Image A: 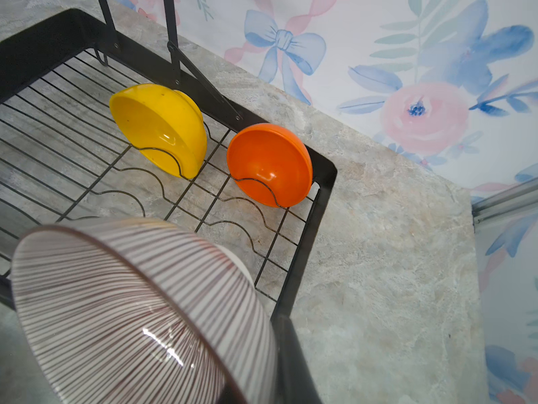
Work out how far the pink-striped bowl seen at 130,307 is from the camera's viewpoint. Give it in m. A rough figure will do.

0.12 meters

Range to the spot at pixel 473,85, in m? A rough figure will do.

0.33 meters

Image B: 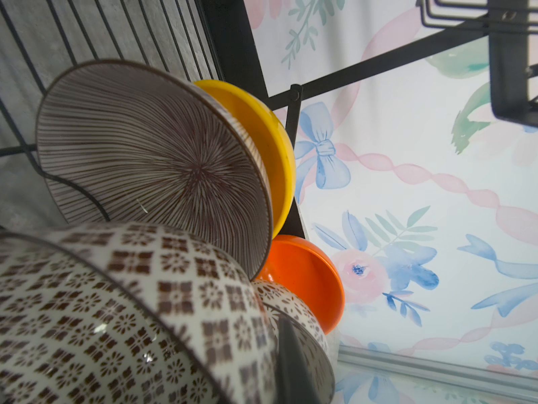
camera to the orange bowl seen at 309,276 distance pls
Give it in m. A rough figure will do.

0.22 meters

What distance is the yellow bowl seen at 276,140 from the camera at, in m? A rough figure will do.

0.13 meters

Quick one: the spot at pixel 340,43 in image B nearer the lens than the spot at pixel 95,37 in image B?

No

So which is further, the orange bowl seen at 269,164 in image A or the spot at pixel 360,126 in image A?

The spot at pixel 360,126 in image A

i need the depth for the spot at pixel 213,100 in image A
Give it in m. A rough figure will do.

0.31 meters

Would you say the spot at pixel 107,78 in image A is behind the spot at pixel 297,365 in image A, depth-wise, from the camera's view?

Yes

